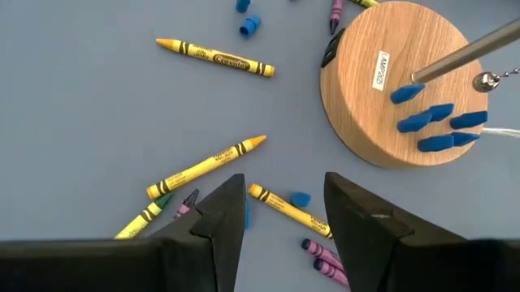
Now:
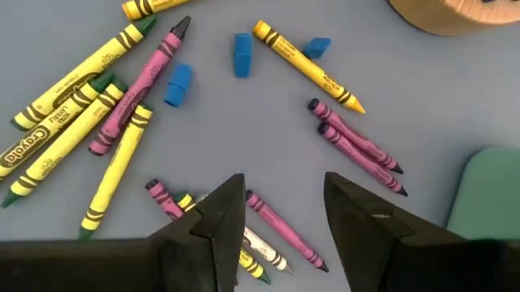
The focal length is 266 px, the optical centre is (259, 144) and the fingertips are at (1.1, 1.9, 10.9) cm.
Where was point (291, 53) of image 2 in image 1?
[281, 206]
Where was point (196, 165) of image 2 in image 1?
out of view
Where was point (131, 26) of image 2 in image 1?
[152, 204]
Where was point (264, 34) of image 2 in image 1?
[258, 193]
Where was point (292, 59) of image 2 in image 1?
[283, 210]
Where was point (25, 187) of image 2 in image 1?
out of view
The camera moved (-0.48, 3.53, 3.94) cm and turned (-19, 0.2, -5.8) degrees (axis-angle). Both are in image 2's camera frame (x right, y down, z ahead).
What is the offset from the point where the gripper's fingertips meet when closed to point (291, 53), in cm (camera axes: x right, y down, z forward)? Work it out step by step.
Match in image 1: (281, 206)
Lens distortion: small
With the camera's turn undone = (281, 206) rotated by (19, -0.2, 5.8) degrees = (278, 119)
Parallax in y = 119 - 53 = 66 px
Pixels from centre = 119 - 144 = -25 px
Depth = (focal length × move down - pixels from centre × move ahead) / parallax = (266 × 3.53 - (-25) × 3.94) / 66 = (938.98 - (-98.5)) / 66 = 1037.48 / 66 = 15.7 cm
Right of the camera = (x - centre x) × depth / focal length = (291 - 259) × 15.7 / 266 = 1.9 cm
Down from the camera = (y - centre y) × depth / focal length = (53 - 144) × 15.7 / 266 = -5.4 cm
Offset = (right, down, depth) - fingertips = (1.9, -5.4, 15.7) - (1.1, 1.9, 10.9) = (0.8, -7.3, 4.8) cm
Is that point where the fingertips would close? no
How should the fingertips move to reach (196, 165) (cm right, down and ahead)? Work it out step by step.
Match in image 1: out of view, so can't triangulate
Depth by eye ≈ 16.4 cm
Right of the camera = (x - centre x) × depth / focal length = (196 - 259) × 16.4 / 266 = -3.9 cm
Down from the camera = (y - centre y) × depth / focal length = (165 - 144) × 16.4 / 266 = 1.3 cm
Offset = (right, down, depth) - fingertips = (-3.9, 1.3, 16.4) - (1.1, 1.9, 10.9) = (-5.0, -0.6, 5.5) cm
Is that point where the fingertips would close? no
